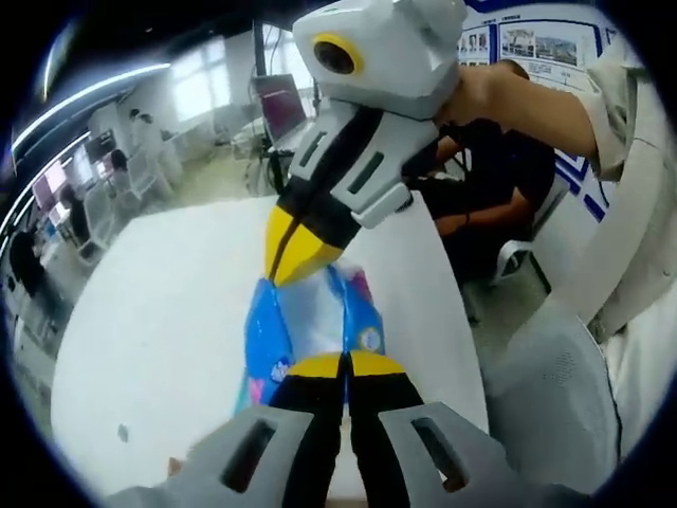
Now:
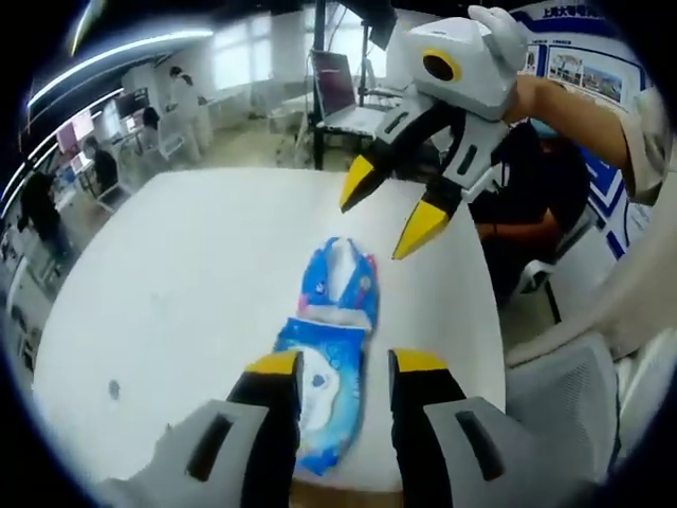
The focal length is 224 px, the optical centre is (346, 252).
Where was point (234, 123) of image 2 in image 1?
[201, 152]
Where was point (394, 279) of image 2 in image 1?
hidden
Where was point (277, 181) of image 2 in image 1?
[238, 213]
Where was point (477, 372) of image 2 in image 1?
[449, 371]
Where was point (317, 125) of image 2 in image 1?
[269, 150]
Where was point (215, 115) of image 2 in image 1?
[181, 148]
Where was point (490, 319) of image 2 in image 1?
[457, 315]
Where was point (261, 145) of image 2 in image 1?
[228, 172]
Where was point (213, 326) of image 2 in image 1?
[195, 361]
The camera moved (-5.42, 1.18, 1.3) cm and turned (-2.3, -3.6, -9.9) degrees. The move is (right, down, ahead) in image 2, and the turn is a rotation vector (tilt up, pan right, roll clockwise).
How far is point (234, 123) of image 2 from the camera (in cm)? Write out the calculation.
Same point in image 1: (201, 152)
Lens distortion: too large to triangulate
Depth ≈ 353.7 cm
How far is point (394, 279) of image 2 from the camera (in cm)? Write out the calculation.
Same point in image 1: hidden, so can't triangulate
Depth ≈ 35.0 cm
